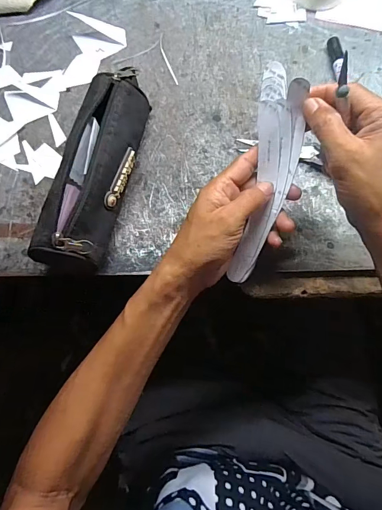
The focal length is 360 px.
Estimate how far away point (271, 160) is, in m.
0.325
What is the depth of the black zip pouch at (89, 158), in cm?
39.0
